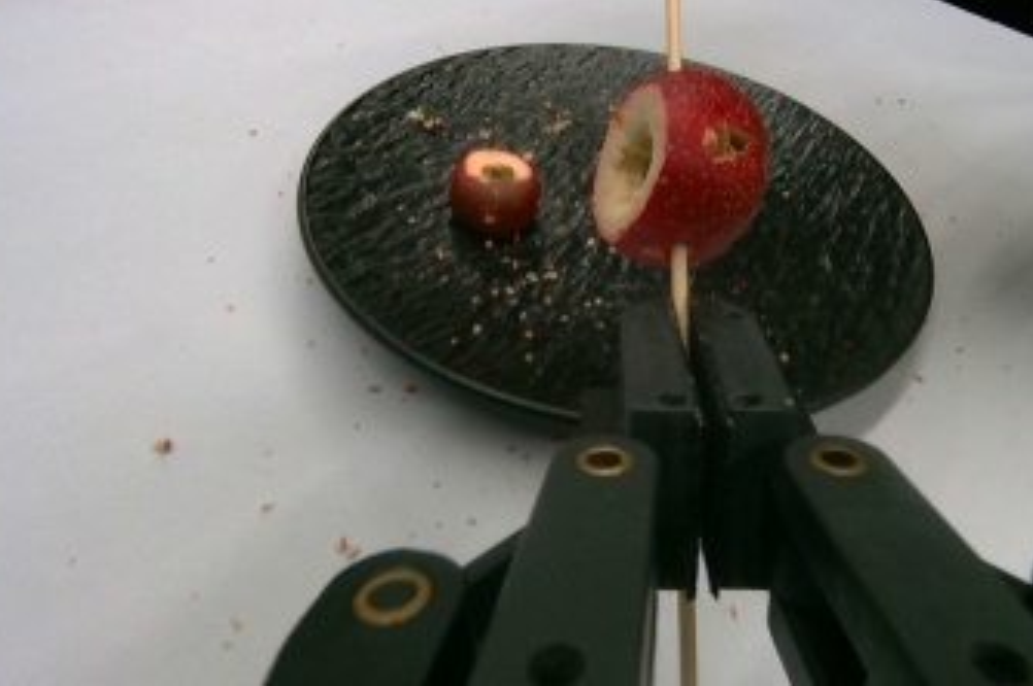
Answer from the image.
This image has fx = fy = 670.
How far would I have to move to get from the black round plate near [824, 267] to the smaller red fruit near [496, 193] in a straight line?
A) 201 millimeters B) 34 millimeters C) 111 millimeters D) 61 millimeters
C)
how wide the smaller red fruit near [496, 193] is?
A) 28 millimeters B) 48 millimeters
A)
Is the red cored fruit near [685, 171] nearer the camera than the black round plate near [824, 267], or is it the reverse?
A) the red cored fruit B) the black round plate
A)
